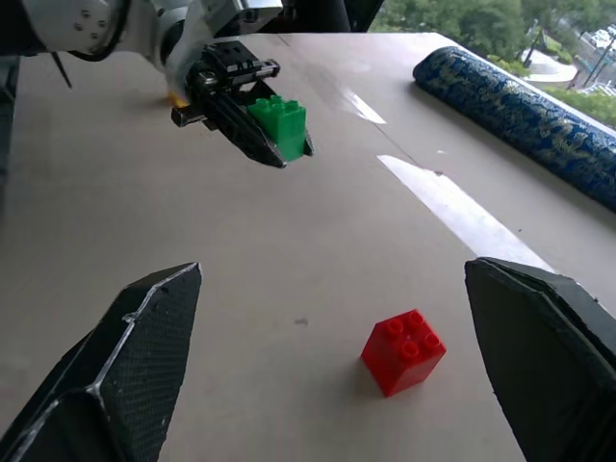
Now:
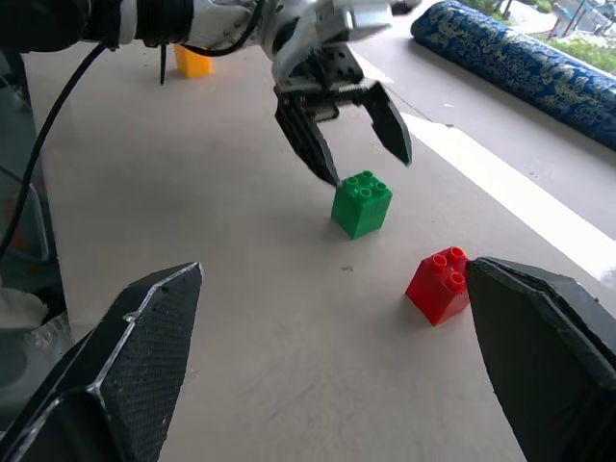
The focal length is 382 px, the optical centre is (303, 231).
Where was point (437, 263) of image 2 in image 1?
[392, 329]
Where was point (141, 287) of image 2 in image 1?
on the gripper
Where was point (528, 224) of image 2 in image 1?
hidden
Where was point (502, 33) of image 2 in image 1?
[503, 83]
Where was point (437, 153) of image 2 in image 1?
[421, 201]
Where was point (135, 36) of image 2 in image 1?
moved
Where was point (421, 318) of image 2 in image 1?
[373, 387]
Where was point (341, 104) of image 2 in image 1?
moved
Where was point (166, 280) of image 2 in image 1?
on the gripper
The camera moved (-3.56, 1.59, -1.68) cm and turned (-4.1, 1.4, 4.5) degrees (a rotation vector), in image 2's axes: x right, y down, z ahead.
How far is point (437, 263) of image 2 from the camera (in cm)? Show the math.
In image 1: (392, 329)
Lens distortion: small
Without the rotation = (392, 329) rotated by (4.1, -1.4, -4.5) degrees = (387, 293)
Parallax in x = 387 − 437 = -50 px
Pixels from centre = 387 − 303 = 84 px
Depth = (focal length × move right − pixels from centre × move ahead) / parallax = (382 × (-3.56) − 84 × (-1.68)) / (-50) = (-1359.92 − (-141.12)) / (-50) = -1218.8 / (-50) = 24.4 cm
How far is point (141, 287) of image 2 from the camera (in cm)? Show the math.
In image 1: it moves with the camera, so can't triangulate
Estimated depth ≈ 7.7 cm
